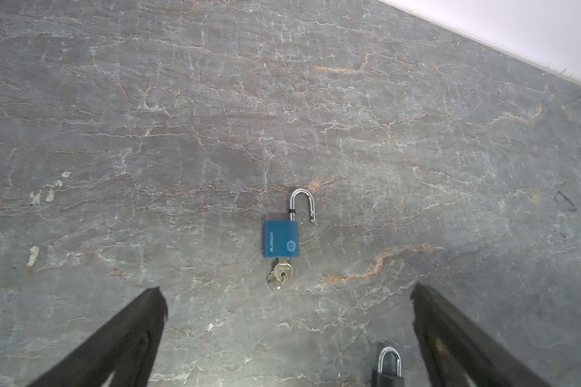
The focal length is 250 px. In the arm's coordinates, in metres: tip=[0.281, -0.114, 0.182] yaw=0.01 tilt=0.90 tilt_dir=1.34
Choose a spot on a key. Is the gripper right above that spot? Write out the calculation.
Key: pixel (281, 273)
Going straight down, the gripper lands at: (229, 287)
Offset right in the picture ~ 0.050 m
Offset up in the picture ~ 0.011 m
Picture right, in the arm's axes = (cos(yaw), sin(yaw)) = (cos(0.01), sin(0.01)) = (1.000, 0.010)
Picture up, in the arm's axes = (-sin(yaw), cos(yaw)) = (-0.010, 1.000)
Move = offset right * picture right + offset up * picture up = 0.050 * (1.000, 0.010) + 0.011 * (-0.010, 1.000) = (0.050, 0.011) m
Goal = tip + move = (0.281, -0.114) + (0.050, 0.011) = (0.331, -0.103) m
Distance to move = sqrt(0.050**2 + 0.011**2) = 0.051 m
Lined up (within 0.02 m)? 0.051 >= 0.02, so no
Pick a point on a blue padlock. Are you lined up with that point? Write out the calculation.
Blue padlock: pixel (279, 238)
Going straight down, the gripper lands at: (229, 287)
Offset right in the picture ~ 0.046 m
Offset up in the picture ~ 0.042 m
Picture right, in the arm's axes = (cos(yaw), sin(yaw)) = (cos(0.01), sin(0.01)) = (1.000, 0.010)
Picture up, in the arm's axes = (-sin(yaw), cos(yaw)) = (-0.010, 1.000)
Move = offset right * picture right + offset up * picture up = 0.046 * (1.000, 0.010) + 0.042 * (-0.010, 1.000) = (0.046, 0.042) m
Goal = tip + move = (0.281, -0.114) + (0.046, 0.042) = (0.327, -0.072) m
Distance to move = sqrt(0.046**2 + 0.042**2) = 0.062 m
Lined up (within 0.02 m)? 0.062 >= 0.02, so no
